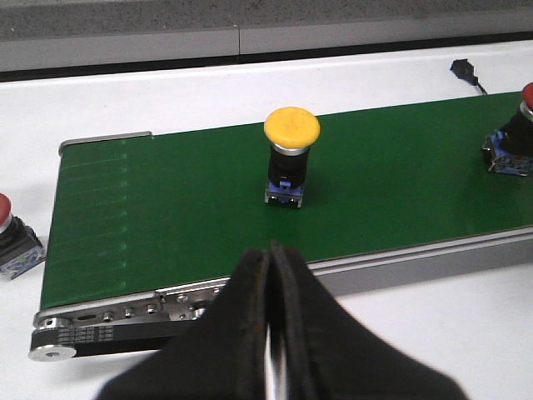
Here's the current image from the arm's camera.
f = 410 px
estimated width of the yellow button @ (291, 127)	36mm
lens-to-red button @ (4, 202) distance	313mm
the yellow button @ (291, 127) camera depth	260mm
